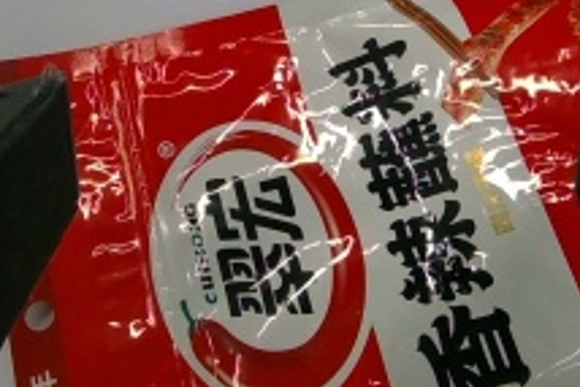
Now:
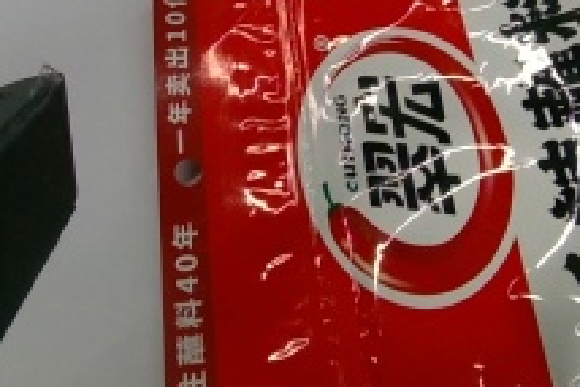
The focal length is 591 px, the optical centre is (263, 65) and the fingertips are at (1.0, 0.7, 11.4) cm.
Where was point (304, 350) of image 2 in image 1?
out of view
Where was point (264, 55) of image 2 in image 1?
[107, 172]
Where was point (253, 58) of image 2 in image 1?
[96, 177]
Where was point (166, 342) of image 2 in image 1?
out of view
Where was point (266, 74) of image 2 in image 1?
[112, 193]
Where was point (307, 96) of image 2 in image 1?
[156, 210]
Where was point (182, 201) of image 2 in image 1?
[37, 349]
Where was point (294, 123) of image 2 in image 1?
[145, 241]
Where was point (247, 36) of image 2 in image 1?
[89, 153]
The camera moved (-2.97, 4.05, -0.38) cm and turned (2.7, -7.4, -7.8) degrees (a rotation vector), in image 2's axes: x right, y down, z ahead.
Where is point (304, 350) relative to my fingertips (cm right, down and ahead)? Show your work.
Match in image 1: out of view, so can't triangulate
Estimated depth ≈ 15.8 cm
Right of the camera = (x - centre x) · depth / focal length = (304 - 263) · 15.8 / 591 = 1.1 cm
Down from the camera = (y - centre y) · depth / focal length = (350 - 65) · 15.8 / 591 = 7.6 cm
From the fingertips = (right, down, depth) - fingertips = (1.1, 7.6, 15.8) - (1.0, 0.7, 11.4) = (0.1, 6.9, 4.4) cm
Between the fingers? no
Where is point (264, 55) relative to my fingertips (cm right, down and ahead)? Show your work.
Match in image 1: (107, 172)
Lens distortion: small
Without the rotation = (107, 172) rotated by (-2.7, 7.4, 7.8) degrees = (171, 181)
Shift in y = 181 - 55 = 126 px
Pixels from centre = 181 - 65 = 116 px
Depth = (focal length · move down - pixels from centre · move ahead) / shift = (591 · 4.05 - 116 · (-0.38)) / 126 = (2393.55 - (-44.08)) / 126 = 2437.63 / 126 = 19.3 cm
Right of the camera = (x - centre x) · depth / focal length = (264 - 263) · 19.3 / 591 = 0.0 cm
Down from the camera = (y - centre y) · depth / focal length = (55 - 65) · 19.3 / 591 = -0.3 cm
From the fingertips = (right, down, depth) - fingertips = (0.0, -0.3, 19.3) - (1.0, 0.7, 11.4) = (-1.0, -1.0, 7.9) cm
Between the fingers? no
